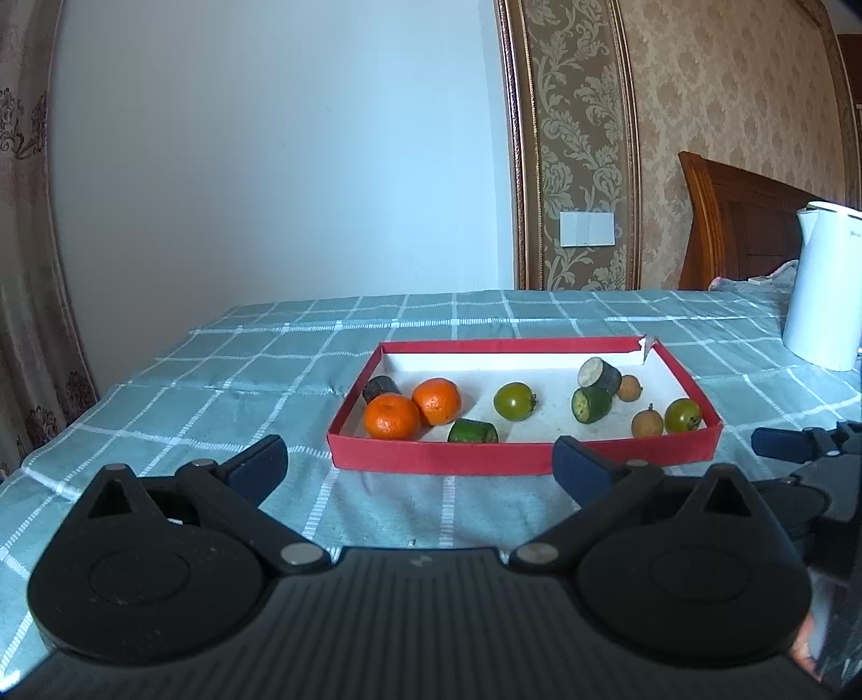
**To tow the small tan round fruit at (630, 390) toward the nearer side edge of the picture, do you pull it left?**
No

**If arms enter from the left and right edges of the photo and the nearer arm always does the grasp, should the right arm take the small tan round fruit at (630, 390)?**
Yes

